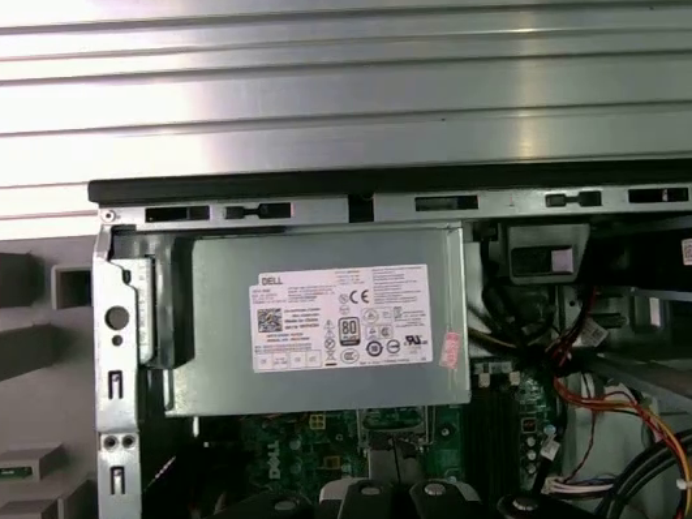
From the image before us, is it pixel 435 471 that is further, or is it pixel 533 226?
pixel 435 471

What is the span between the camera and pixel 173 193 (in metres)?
0.212

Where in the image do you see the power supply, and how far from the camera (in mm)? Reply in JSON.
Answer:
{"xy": [326, 314], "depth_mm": 224}

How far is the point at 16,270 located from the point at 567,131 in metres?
0.409

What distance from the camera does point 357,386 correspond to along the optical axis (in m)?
0.223

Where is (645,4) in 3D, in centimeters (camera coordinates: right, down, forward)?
(23.0, -19.6, 38.0)

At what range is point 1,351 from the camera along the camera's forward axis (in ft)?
1.047

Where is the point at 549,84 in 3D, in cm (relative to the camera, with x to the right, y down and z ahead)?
(15.3, -13.2, 37.8)

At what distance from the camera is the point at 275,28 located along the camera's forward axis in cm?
38.1

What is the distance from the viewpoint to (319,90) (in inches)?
14.95

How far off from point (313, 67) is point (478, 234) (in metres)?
0.174

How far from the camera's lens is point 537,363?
34.6cm

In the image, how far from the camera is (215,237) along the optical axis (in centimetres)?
22.4

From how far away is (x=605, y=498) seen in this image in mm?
304

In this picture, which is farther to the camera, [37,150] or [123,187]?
[37,150]

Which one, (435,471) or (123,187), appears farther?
(435,471)

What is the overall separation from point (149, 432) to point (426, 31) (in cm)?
32.4

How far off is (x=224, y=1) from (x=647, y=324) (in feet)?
1.284
